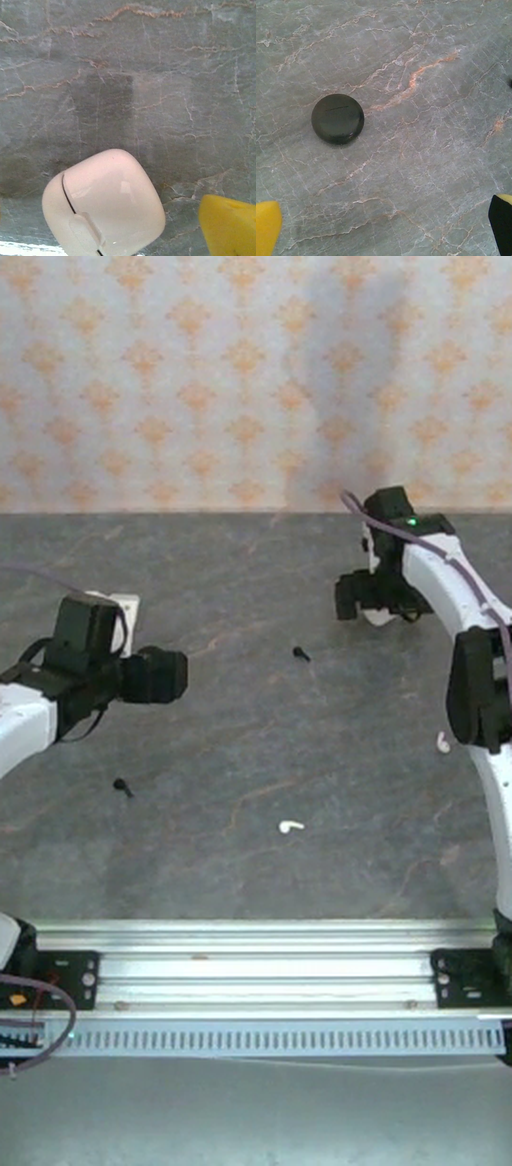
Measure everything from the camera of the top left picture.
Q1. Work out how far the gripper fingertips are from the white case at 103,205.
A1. 1.3 cm

